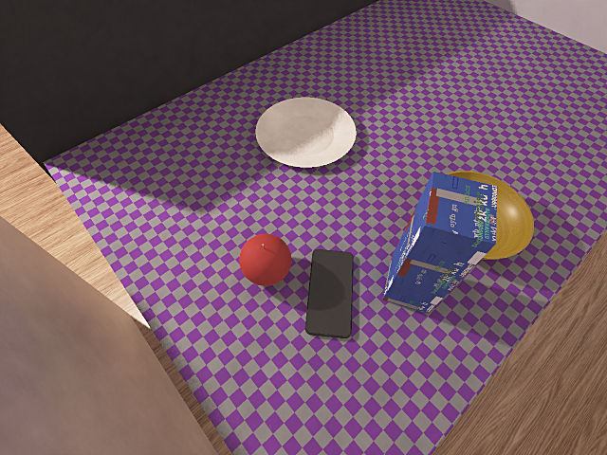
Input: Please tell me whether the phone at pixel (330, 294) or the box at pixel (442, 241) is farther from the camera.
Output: the phone
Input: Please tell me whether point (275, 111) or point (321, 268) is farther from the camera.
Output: point (275, 111)
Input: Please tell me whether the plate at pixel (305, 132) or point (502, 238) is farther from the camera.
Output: the plate at pixel (305, 132)
